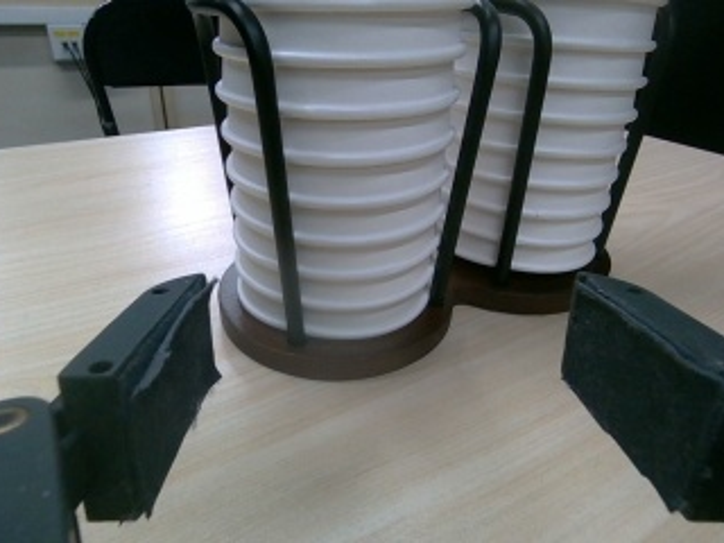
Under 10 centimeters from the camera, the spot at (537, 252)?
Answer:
nope
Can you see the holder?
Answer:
yep
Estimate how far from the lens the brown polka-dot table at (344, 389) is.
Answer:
I can't answer that: there isn't a brown polka-dot table in the photo.
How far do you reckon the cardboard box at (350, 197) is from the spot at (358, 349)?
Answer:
No cardboard box in view, so I can't say.
